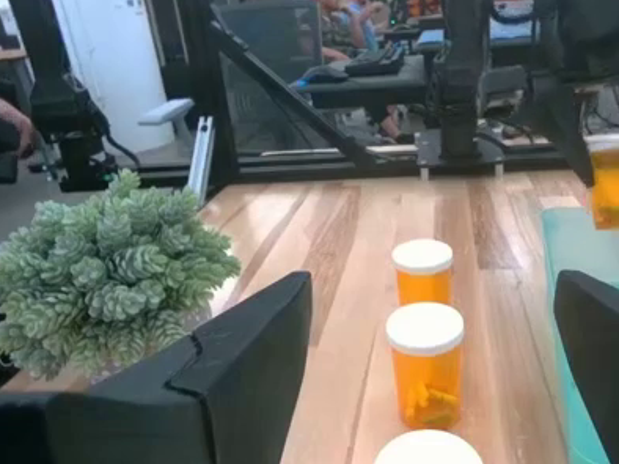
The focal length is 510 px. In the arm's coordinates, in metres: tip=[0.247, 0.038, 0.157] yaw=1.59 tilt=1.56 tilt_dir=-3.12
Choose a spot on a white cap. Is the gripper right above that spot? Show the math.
White cap: pixel (428, 456)
Spot straight below the gripper: below the picture
Error right in the picture: about 0.002 m
Error up in the picture: about 0.065 m
Picture right, in the arm's axes = (cos(yaw), sin(yaw)) = (cos(1.59), sin(1.59)) = (-0.019, 1.000)
Picture up, in the arm's axes = (-sin(yaw), cos(yaw)) = (-1.000, -0.019)
Move = error right * picture right + error up * picture up = 0.002 * (-0.019, 1.000) + 0.065 * (-1.000, -0.019) = (-0.065, 0.001) m
Target = tip + move = (0.247, 0.038) + (-0.065, 0.001) = (0.182, 0.039) m
Length of the move = sqrt((-0.065)^2 + 0.001^2) = 0.065 m
Lined up (within 0.02 m)? 0.065 >= 0.02, so no
